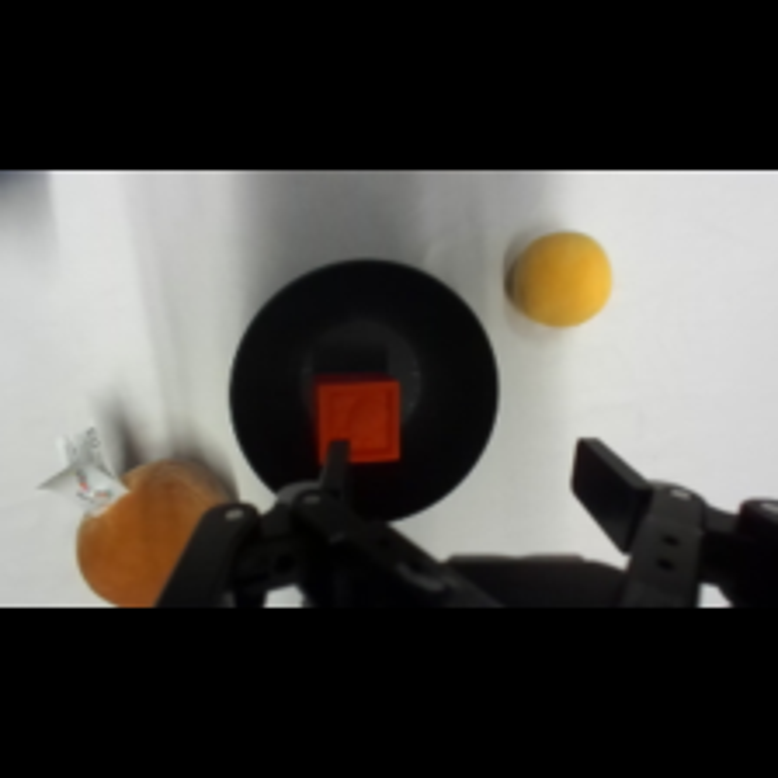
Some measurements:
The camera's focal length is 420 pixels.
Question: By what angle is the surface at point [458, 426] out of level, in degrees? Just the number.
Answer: 54

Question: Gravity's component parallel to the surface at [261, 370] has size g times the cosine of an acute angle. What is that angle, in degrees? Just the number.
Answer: 29

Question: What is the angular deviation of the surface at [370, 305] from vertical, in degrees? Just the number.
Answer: 34

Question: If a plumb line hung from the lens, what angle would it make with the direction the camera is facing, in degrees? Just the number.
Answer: 11

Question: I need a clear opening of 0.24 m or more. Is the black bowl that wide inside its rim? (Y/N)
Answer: N

